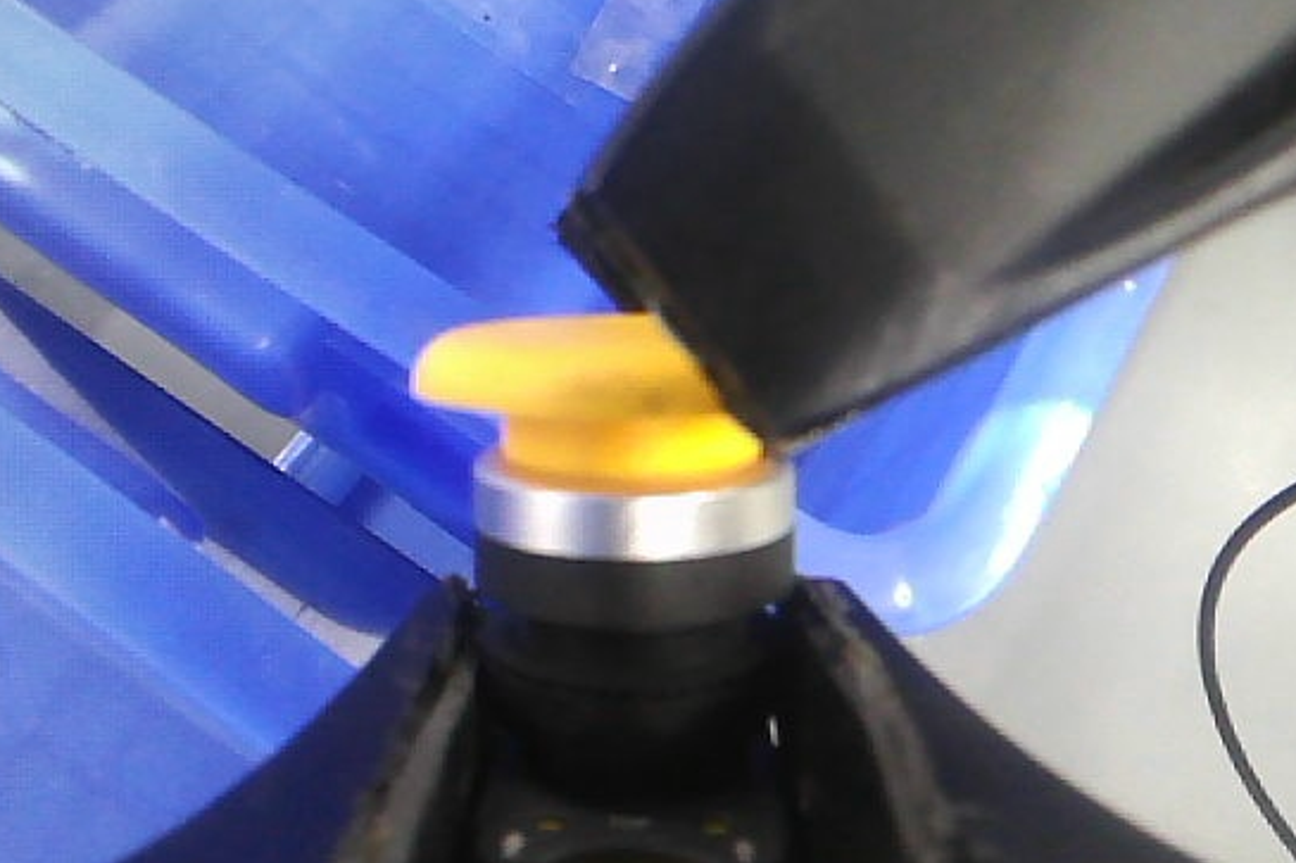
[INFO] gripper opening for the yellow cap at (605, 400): 1.5 centimetres
